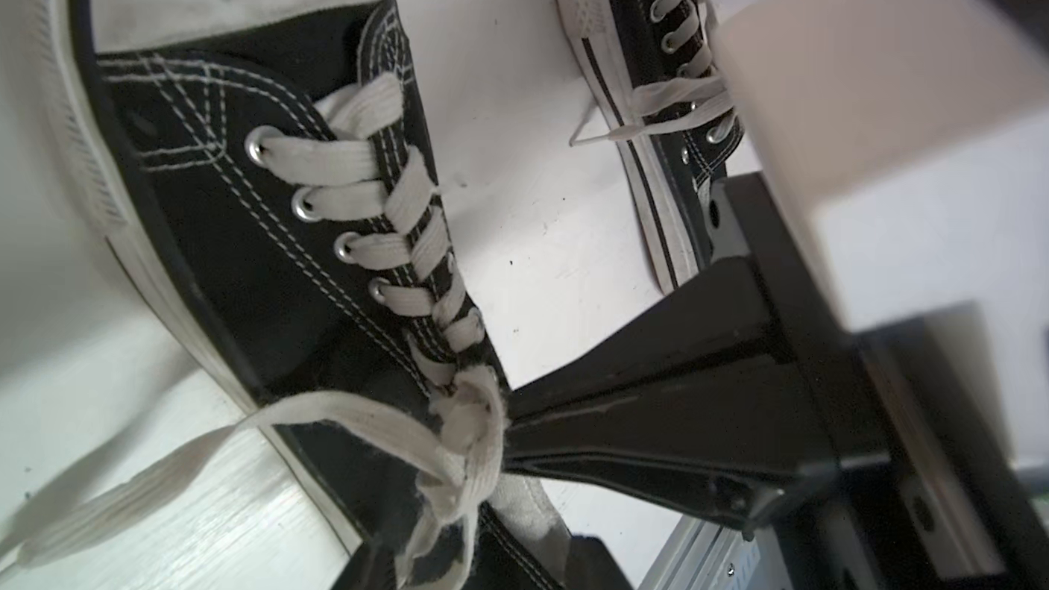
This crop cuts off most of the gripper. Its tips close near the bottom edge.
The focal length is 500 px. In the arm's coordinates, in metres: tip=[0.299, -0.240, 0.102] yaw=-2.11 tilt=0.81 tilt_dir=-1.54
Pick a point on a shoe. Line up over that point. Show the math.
Shoe: pixel (631, 2)
Where the gripper would land: (327, 448)
Error right in the image: about 0.139 m
Error up in the image: about 0.155 m
Image right, in the arm's axes = (cos(yaw), sin(yaw)) = (cos(-2.11), sin(-2.11)) = (-0.513, -0.858)
Image up, in the arm's axes = (-sin(yaw), cos(yaw)) = (0.858, -0.513)
Move = error right * image right + error up * image up = 0.139 * (-0.513, -0.858) + 0.155 * (0.858, -0.513) = (0.062, -0.199) m
Target = tip + move = (0.299, -0.240) + (0.062, -0.199) = (0.361, -0.439) m
Length of the move = sqrt(0.062^2 + (-0.199)^2) = 0.208 m
Lined up already (within 0.02 m)? 0.208 >= 0.02, so no
